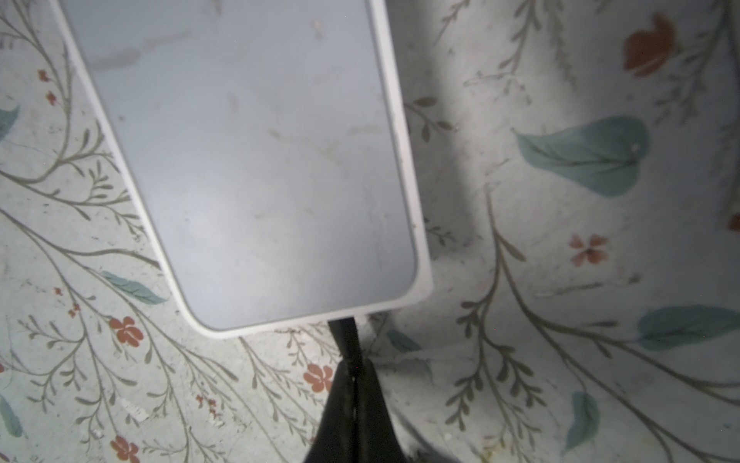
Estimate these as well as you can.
For the TCP to aim directly at the black plug located at (343,334), the required in-plane correction is 0 centimetres left and 2 centimetres up.
